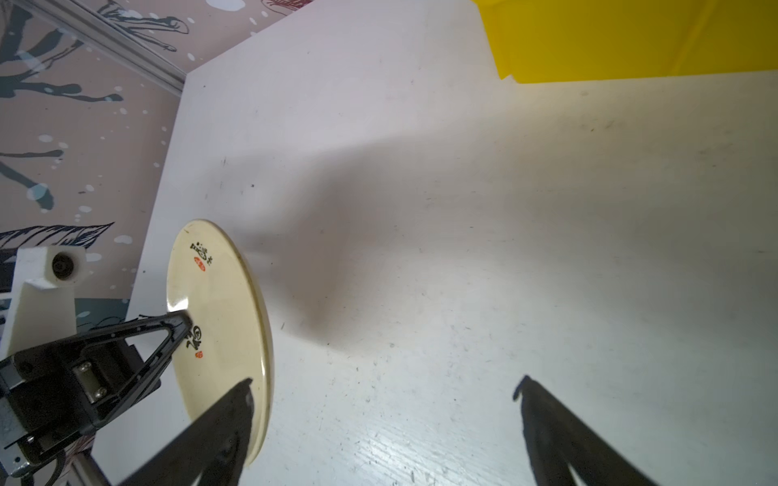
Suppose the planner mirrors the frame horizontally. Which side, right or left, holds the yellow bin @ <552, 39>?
left
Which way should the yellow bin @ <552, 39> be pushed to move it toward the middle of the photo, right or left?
left
